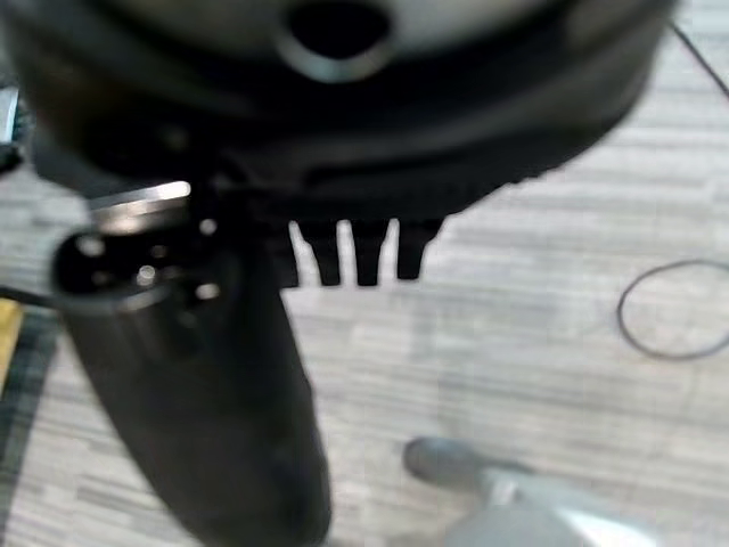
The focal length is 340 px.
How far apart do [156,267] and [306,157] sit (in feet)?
0.110

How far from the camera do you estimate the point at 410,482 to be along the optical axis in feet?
1.669

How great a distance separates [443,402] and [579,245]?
13.34 inches

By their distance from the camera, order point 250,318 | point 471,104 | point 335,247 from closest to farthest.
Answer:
1. point 471,104
2. point 250,318
3. point 335,247

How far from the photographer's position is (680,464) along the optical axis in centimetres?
44.9

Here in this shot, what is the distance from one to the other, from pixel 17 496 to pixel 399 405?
2.527 feet

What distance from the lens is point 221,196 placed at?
0.064 m

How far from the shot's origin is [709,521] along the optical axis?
1.406 ft

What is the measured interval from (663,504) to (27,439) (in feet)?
3.549

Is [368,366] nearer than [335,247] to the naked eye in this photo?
No

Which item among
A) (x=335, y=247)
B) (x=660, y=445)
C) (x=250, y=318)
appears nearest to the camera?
(x=250, y=318)

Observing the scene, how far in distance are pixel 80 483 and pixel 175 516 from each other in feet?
2.628

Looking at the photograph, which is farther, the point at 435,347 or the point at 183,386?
the point at 435,347

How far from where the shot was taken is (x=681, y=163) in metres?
0.564

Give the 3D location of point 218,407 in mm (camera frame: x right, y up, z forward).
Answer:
(-29, -25, 68)

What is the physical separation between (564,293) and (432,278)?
0.681 ft

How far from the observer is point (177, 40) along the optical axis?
40 millimetres

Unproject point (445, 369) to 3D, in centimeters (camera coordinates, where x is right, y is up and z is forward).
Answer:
(13.0, -13.6, 54.5)

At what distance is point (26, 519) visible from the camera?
63.6 centimetres

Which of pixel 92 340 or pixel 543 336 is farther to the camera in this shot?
pixel 543 336

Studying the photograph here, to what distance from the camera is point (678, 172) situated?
56.2 centimetres

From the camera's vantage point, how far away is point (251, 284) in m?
0.070

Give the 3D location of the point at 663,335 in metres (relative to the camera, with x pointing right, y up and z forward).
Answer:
(0.438, -0.075, 0.499)
